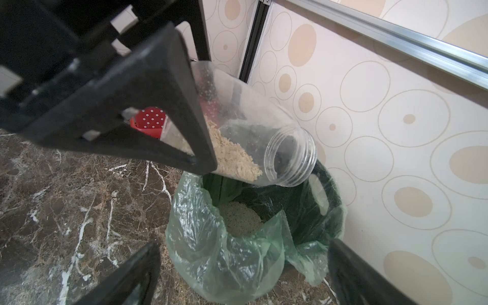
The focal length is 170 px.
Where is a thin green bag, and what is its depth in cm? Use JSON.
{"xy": [231, 268], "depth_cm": 13.4}
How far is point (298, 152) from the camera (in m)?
0.145
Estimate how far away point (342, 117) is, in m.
0.447
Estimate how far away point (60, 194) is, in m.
0.355
